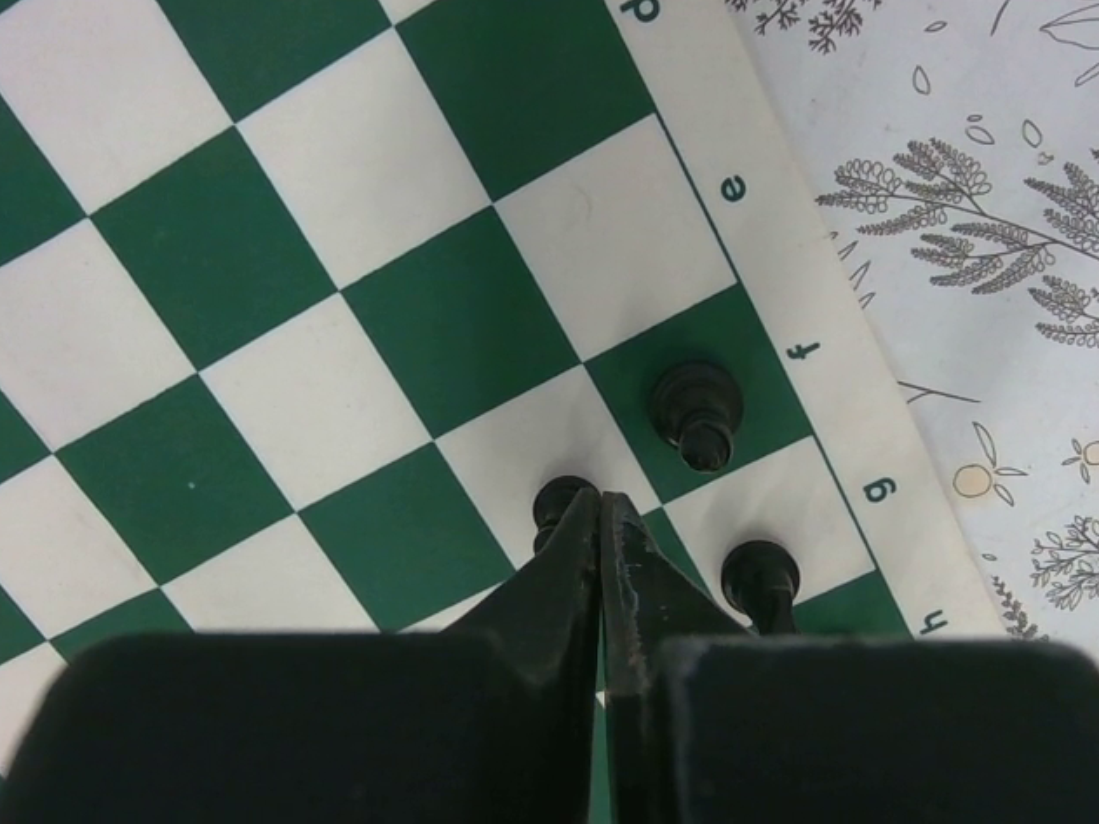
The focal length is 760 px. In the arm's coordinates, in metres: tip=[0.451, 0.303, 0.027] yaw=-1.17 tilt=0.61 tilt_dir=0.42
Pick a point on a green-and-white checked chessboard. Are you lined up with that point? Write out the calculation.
Green-and-white checked chessboard: at (310, 241)
Where the gripper would land if lowered vertically: (605, 476)
Gap right in the picture ≈ -0.060 m
Gap up in the picture ≈ 0.051 m
Picture right, in the arm's axes = (cos(yaw), sin(yaw)) = (cos(-1.17), sin(-1.17)) = (0.390, -0.921)
Picture up, in the arm's axes = (-sin(yaw), cos(yaw)) = (0.921, 0.390)
Move = gap right · picture right + gap up · picture up = -0.060 · (0.390, -0.921) + 0.051 · (0.921, 0.390) = (0.024, 0.075) m
Goal = tip + move = (0.451, 0.303) + (0.024, 0.075) = (0.475, 0.378) m
Length of the move = √(0.024² + 0.075²) = 0.079 m
Lined up (within 0.02 m)? 0.079 ≥ 0.02, so no
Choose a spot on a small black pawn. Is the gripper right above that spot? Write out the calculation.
Small black pawn: at (695, 405)
Where the gripper would land if lowered vertically: (605, 476)
Gap right in the picture ≈ 0.017 m
Gap up in the picture ≈ 0.020 m
Picture right, in the arm's axes = (cos(yaw), sin(yaw)) = (cos(-1.17), sin(-1.17)) = (0.390, -0.921)
Picture up, in the arm's axes = (-sin(yaw), cos(yaw)) = (0.921, 0.390)
Move = gap right · picture right + gap up · picture up = 0.017 · (0.390, -0.921) + 0.020 · (0.921, 0.390) = (0.025, -0.008) m
Goal = tip + move = (0.451, 0.303) + (0.025, -0.008) = (0.476, 0.295) m
Length of the move = √(0.025² + (-0.008)²) = 0.026 m
Lined up (within 0.02 m)? 0.026 ≥ 0.02, so no
